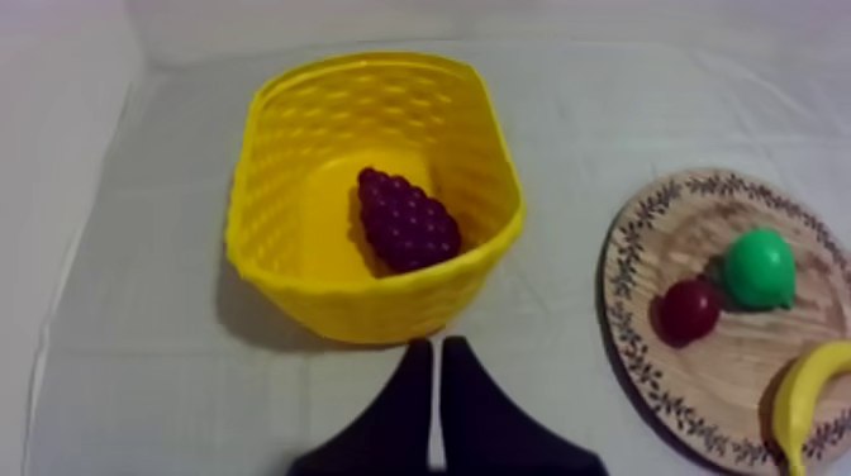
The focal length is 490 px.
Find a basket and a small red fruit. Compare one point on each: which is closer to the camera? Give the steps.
Basket: at (388, 112), depth: about 45.2 cm
Small red fruit: at (689, 309), depth: about 33.5 cm
Comparison: 33.5 < 45.2
Closer to the camera: small red fruit
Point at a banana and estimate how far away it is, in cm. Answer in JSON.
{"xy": [826, 362], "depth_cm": 30.1}
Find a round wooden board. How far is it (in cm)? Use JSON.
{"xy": [704, 382], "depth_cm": 33.6}
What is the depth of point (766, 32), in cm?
58.6
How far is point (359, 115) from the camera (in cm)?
45.1
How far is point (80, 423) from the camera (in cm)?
32.3
